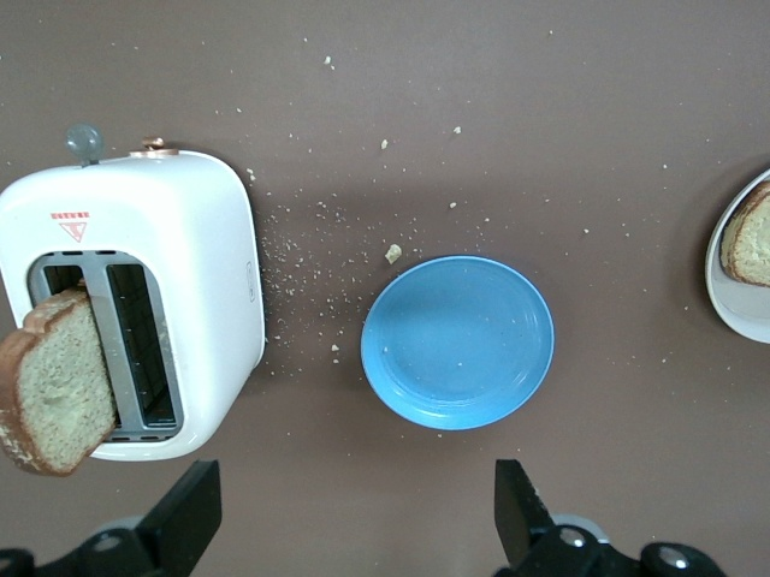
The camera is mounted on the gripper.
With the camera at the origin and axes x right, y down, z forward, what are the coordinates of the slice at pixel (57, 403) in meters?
(-0.210, 0.070, 0.293)

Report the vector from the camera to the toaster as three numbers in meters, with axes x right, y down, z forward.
(-0.152, -0.042, 0.297)

